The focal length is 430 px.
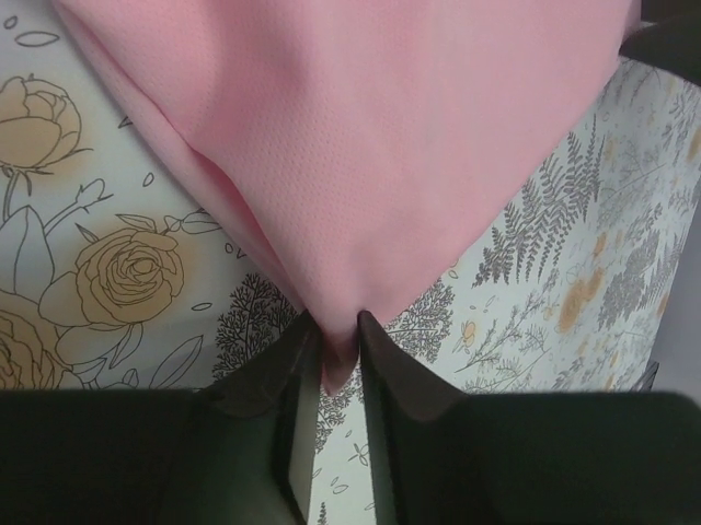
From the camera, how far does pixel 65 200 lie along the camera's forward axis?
9.6 centimetres

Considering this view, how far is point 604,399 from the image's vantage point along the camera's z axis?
0.033 meters

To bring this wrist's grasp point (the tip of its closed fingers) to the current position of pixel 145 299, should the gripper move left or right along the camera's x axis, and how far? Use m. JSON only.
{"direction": "left", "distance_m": 0.051}

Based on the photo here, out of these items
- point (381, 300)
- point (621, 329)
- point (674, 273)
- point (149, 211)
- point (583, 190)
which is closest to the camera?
point (149, 211)

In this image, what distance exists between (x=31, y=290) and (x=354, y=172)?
3.32 inches

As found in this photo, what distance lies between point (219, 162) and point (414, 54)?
69 mm

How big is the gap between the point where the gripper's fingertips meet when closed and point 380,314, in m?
0.015

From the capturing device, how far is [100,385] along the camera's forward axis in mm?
112

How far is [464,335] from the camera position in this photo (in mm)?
236

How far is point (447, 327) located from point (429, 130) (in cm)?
11.1

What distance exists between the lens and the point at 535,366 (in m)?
0.323

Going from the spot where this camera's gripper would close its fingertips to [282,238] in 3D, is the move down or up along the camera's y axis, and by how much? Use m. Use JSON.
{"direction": "up", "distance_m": 0.025}

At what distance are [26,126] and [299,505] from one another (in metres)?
0.093

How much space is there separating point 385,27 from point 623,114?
262 millimetres

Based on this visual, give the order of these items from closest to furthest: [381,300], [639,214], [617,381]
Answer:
1. [381,300]
2. [639,214]
3. [617,381]

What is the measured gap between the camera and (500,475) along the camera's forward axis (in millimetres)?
29

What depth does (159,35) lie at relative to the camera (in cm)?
9.2

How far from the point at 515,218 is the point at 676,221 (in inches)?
15.92

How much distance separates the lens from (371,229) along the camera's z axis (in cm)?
13.3

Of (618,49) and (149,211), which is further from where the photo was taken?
(618,49)

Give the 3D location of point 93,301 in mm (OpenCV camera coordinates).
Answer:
(-62, 9, 106)

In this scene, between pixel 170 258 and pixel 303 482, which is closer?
pixel 303 482

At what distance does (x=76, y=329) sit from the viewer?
0.105m

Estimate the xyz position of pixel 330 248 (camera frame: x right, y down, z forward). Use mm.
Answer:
(-3, -5, 122)

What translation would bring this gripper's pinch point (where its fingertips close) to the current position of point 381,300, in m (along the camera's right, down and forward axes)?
(0.015, -0.006, 0.000)

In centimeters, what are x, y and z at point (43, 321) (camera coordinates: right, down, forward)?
(-7.0, 1.3, 9.9)

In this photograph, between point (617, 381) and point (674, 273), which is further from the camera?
point (674, 273)
